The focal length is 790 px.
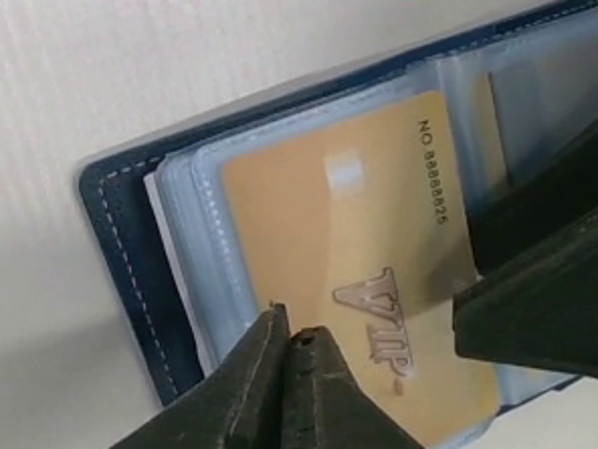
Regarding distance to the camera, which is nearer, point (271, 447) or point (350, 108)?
point (271, 447)

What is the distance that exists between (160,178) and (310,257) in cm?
3.7

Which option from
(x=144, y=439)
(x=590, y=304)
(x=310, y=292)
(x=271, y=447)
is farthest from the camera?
(x=310, y=292)

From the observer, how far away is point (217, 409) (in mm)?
98

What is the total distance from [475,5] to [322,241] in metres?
0.069

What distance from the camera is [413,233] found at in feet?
0.592

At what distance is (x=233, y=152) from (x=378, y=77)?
0.131 feet

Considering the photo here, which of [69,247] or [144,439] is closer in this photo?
[144,439]

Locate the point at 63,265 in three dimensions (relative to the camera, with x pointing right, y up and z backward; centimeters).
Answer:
(-4.7, -0.8, -15.9)

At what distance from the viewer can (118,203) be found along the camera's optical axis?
159mm

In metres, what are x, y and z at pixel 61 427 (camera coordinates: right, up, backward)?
(-0.050, -0.042, -0.165)

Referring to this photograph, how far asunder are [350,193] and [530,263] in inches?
1.62

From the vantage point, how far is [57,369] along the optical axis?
0.533ft

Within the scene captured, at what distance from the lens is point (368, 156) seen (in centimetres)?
17.3

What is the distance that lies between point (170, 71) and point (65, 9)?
0.023 meters

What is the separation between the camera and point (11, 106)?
0.149 m

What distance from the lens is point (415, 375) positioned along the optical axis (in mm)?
189

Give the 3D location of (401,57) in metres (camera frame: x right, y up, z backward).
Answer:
(0.023, 0.038, -0.181)

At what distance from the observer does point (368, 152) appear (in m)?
0.173

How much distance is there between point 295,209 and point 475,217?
4.8 cm

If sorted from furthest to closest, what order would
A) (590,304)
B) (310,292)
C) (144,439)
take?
(310,292) > (590,304) > (144,439)

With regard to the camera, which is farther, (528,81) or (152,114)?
(528,81)

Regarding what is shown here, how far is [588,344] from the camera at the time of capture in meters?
0.157
